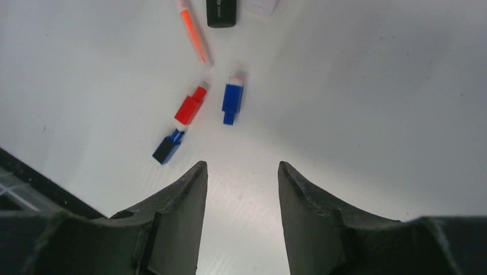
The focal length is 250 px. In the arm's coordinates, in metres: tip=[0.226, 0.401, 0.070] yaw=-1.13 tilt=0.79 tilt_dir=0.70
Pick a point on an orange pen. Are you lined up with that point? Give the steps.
Orange pen: at (192, 28)
Where the gripper would land, going straight down: (261, 148)
Offset right in the image ≈ -0.061 m
Offset up in the image ≈ 0.101 m
Image right, in the arm's axes = (cos(yaw), sin(yaw)) = (cos(-1.13), sin(-1.13)) = (0.427, -0.904)
Image up, in the arm's axes = (-sin(yaw), cos(yaw)) = (0.904, 0.427)
Move = offset right · image right + offset up · image up = -0.061 · (0.427, -0.904) + 0.101 · (0.904, 0.427) = (0.065, 0.098) m
Goal = tip + move = (0.226, 0.401) + (0.065, 0.098) = (0.291, 0.499) m
Length of the move = √(0.065² + 0.098²) = 0.118 m
Lined up (within 0.02 m)? 0.118 ≥ 0.02, so no
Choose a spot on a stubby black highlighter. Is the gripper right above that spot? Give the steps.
Stubby black highlighter: at (224, 20)
Where the gripper would land, going straight down: (261, 148)
Offset right in the image ≈ -0.031 m
Offset up in the image ≈ 0.104 m
Image right, in the arm's axes = (cos(yaw), sin(yaw)) = (cos(-1.13), sin(-1.13)) = (0.427, -0.904)
Image up, in the arm's axes = (-sin(yaw), cos(yaw)) = (0.904, 0.427)
Move = offset right · image right + offset up · image up = -0.031 · (0.427, -0.904) + 0.104 · (0.904, 0.427) = (0.081, 0.072) m
Goal = tip + move = (0.226, 0.401) + (0.081, 0.072) = (0.307, 0.473) m
Length of the move = √(0.081² + 0.072²) = 0.108 m
Lined up (within 0.02 m)? 0.108 ≥ 0.02, so no
